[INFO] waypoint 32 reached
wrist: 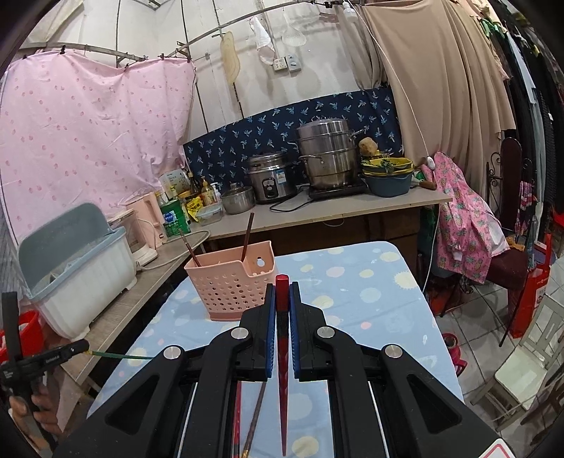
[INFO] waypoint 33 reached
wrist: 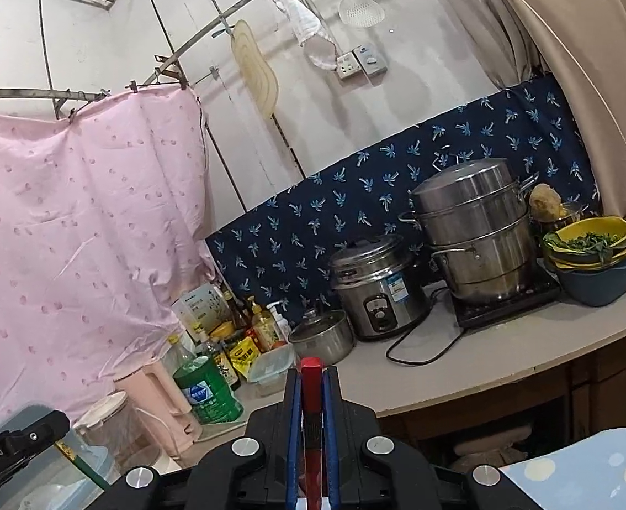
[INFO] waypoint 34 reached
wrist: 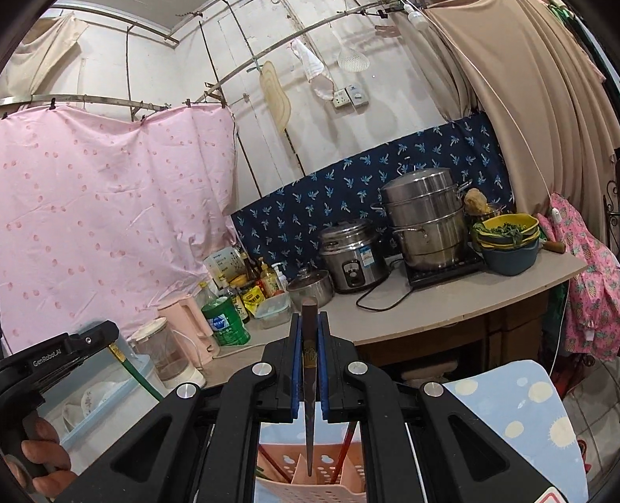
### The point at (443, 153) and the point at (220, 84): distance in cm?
119.8cm.

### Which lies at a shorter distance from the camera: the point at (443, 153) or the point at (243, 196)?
The point at (443, 153).

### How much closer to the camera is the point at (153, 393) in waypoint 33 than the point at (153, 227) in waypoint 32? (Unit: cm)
13.8cm.

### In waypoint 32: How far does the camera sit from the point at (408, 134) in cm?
98.3cm.

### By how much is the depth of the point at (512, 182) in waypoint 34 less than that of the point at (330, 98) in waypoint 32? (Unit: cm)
35.5cm.

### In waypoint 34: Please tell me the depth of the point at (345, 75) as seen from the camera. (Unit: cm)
104.5cm.

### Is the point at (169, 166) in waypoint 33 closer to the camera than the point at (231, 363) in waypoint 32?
No.

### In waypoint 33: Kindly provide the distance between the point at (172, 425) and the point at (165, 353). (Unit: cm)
34.3cm.

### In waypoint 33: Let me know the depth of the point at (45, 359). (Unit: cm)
60.0cm.

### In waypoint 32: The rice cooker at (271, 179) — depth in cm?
109.6cm.

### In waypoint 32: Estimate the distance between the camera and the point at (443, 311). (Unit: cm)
100.8cm.

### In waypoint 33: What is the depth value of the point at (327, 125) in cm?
122.0cm.

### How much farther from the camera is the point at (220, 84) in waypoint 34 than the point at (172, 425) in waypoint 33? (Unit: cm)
34.7cm.

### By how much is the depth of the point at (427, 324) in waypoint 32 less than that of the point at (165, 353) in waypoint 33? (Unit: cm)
70.6cm.

